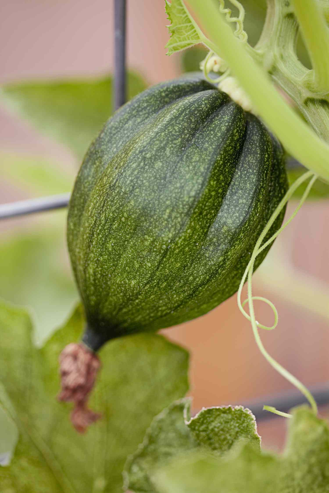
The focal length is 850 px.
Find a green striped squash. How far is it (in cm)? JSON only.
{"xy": [170, 208], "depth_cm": 32.4}
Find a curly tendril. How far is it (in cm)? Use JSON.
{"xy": [267, 301], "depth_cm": 32.5}
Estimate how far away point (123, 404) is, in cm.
41.8
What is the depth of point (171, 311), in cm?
34.8
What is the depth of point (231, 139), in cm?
33.6
